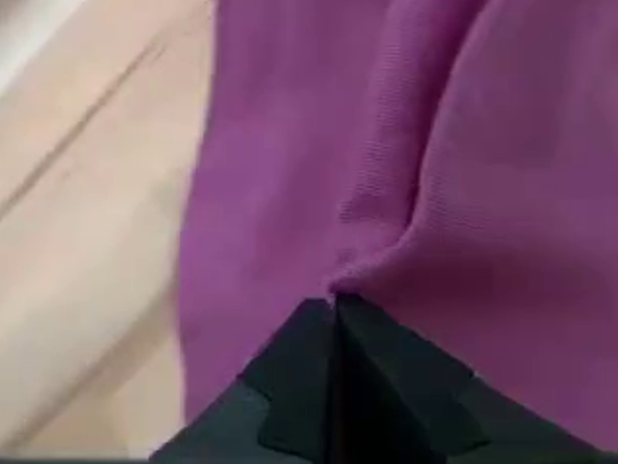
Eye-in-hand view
the depth at point (411, 339)? Answer in centimeters. Return JSON.
Answer:
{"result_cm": 8.6}
Which one is farther, camera-wise: point (22, 232) or point (306, 75)? Return JSON.
Answer:
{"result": "point (22, 232)"}
how far away is point (178, 243) from the camera in this shot
Answer in centimeters. Return JSON.
Answer:
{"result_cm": 22.6}
Distance of point (122, 202) from the lens? Answer in centimeters. Return JSON.
Answer:
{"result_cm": 23.9}
what depth is point (192, 181) at
Answer in centimeters. Return JSON.
Answer:
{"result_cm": 22.7}
What depth does the camera see point (178, 55) at? Answer in centimeters. Return JSON.
Answer:
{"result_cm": 24.3}
Any idea how far point (22, 232) is from point (178, 55)? Answer in centimeters. Return JSON.
Answer:
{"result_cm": 9.6}
